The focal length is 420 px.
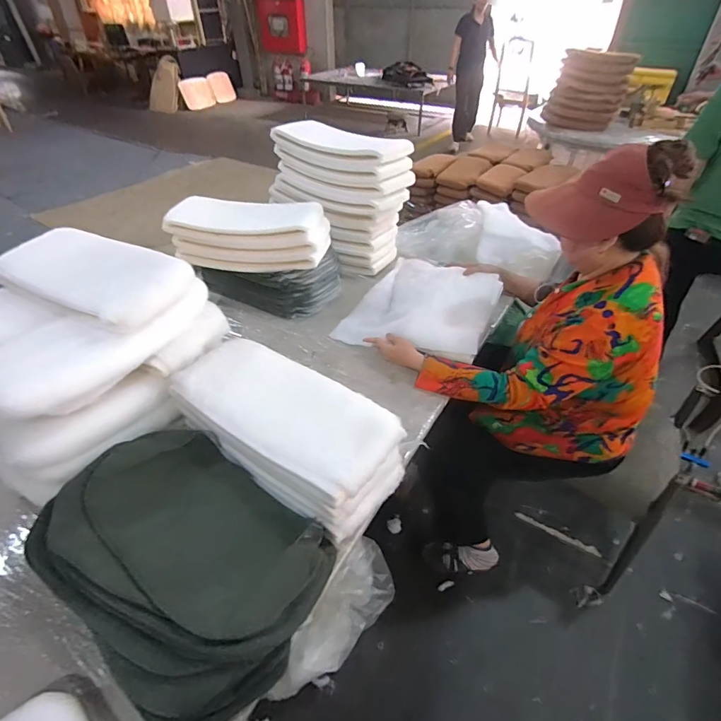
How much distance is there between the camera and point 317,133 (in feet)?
4.673

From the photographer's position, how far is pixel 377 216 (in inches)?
52.43

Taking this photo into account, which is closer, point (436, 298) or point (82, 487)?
point (82, 487)

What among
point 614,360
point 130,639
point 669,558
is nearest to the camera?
point 130,639

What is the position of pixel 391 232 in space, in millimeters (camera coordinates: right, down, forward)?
(110, -448, 1481)

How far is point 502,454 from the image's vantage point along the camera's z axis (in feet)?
5.227

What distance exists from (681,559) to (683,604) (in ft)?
0.659

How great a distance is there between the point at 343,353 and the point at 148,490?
605 mm

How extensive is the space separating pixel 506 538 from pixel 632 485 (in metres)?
0.510

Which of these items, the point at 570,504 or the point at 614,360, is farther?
the point at 570,504

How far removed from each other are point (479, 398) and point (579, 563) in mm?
904

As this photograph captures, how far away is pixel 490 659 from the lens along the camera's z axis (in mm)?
1281

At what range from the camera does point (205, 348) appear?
0.933m

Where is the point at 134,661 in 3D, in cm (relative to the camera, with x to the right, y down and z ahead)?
(-31.6, 42.2, 59.4)

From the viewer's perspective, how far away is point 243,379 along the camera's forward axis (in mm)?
866

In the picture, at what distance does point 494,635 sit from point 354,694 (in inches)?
18.13

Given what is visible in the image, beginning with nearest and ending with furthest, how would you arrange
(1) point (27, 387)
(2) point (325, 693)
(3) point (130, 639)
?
(3) point (130, 639), (1) point (27, 387), (2) point (325, 693)

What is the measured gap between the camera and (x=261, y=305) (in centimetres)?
131.0

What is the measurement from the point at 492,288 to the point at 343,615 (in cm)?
105.3

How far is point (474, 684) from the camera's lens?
4.059 ft

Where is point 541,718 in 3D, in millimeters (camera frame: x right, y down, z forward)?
(494, 980, 1161)

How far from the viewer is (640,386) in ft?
3.309

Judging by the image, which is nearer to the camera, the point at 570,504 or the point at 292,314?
the point at 292,314
